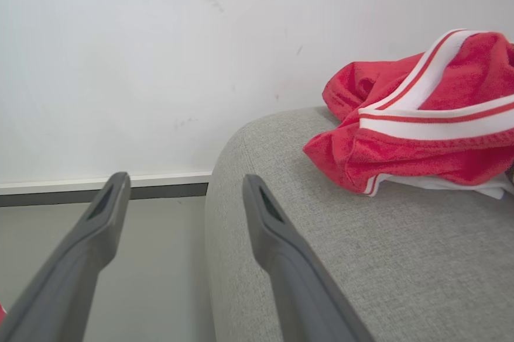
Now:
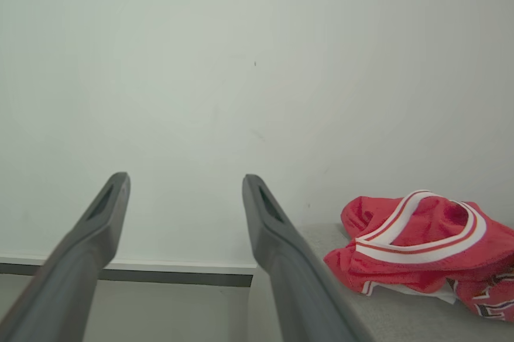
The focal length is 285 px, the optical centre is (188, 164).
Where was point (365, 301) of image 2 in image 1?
[368, 205]
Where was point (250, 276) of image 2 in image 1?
[206, 184]
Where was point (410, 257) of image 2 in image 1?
[455, 128]
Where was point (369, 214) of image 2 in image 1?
[368, 83]
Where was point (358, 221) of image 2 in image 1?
[350, 96]
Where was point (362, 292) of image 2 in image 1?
[364, 191]
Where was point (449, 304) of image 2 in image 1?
[495, 199]
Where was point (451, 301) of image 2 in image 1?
[498, 195]
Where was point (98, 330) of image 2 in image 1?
[37, 261]
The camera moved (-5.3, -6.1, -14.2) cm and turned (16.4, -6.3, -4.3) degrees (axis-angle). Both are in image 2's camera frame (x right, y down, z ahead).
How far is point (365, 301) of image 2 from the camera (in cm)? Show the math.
Match in image 1: (368, 205)
Lens distortion: too large to triangulate
Depth: about 31.1 cm
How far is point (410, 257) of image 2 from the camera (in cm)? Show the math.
Match in image 1: (455, 128)
Lens distortion: too large to triangulate
Depth: about 27.6 cm
